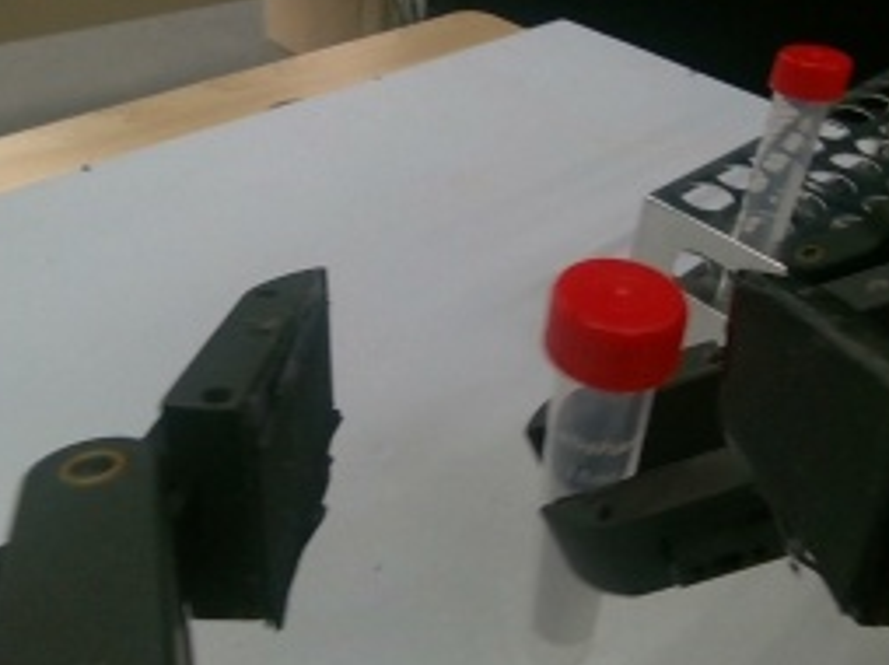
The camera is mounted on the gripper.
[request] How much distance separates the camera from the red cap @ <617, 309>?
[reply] Around 10.9 centimeters.
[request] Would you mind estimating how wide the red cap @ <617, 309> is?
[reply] Around 1.9 centimeters.
